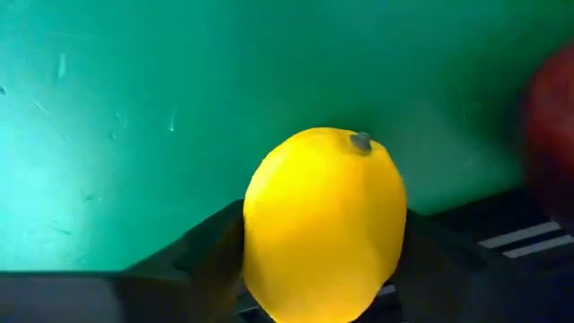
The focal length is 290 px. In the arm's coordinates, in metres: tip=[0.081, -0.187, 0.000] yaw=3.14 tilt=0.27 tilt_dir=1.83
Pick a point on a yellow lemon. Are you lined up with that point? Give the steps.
Yellow lemon: at (325, 223)
Where the gripper would land: (315, 214)
Error right in the image ≈ -0.001 m
Error up in the image ≈ 0.019 m (measured in the arm's xy plane; from this camera angle, the point appears below the landing spot)
Image right, in the arm's axes = (cos(yaw), sin(yaw)) = (cos(3.14), sin(3.14)) = (-1.000, 0.002)
Image up, in the arm's axes = (-sin(yaw), cos(yaw)) = (-0.002, -1.000)
Move = error right × image right + error up × image up = -0.001 × (-1.000, 0.002) + 0.019 × (-0.002, -1.000) = (0.001, -0.019) m
Goal = tip + move = (0.081, -0.187) + (0.001, -0.019) = (0.082, -0.206) m
Distance to move = √(0.001² + (-0.019)²) = 0.019 m
Lined up (within 0.02 m)? 0.019 < 0.02, so yes
